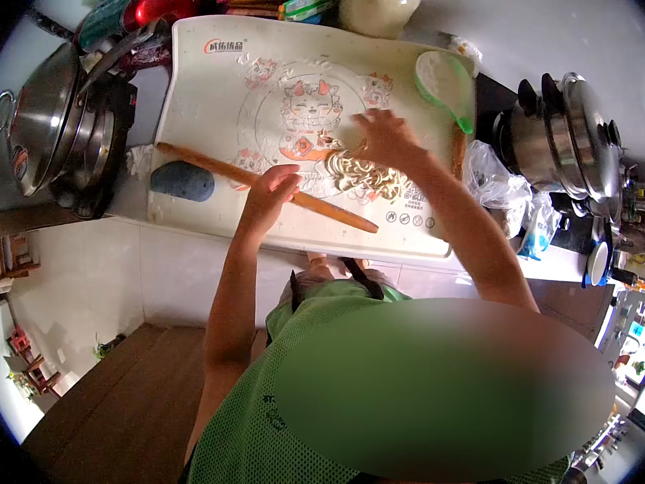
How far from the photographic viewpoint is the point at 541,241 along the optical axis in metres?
0.484

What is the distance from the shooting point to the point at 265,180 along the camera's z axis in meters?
0.358

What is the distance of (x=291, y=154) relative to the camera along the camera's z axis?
460mm

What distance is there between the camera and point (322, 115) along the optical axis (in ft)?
1.472

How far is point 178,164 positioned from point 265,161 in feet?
0.648

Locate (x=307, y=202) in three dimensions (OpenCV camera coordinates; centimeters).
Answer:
(-2.8, -7.4, 45.6)

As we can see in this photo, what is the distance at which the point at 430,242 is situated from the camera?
1.671ft

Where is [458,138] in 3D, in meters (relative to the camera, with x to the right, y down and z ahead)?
(0.295, -0.223, 0.449)

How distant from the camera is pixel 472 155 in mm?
427

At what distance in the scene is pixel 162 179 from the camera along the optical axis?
0.450 metres

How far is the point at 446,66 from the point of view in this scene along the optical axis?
1.239 ft

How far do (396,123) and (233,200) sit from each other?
0.336 metres

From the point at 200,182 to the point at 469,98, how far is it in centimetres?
61.0

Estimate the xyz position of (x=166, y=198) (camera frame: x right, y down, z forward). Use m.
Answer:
(-0.345, -0.092, 0.462)

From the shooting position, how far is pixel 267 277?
1268 millimetres
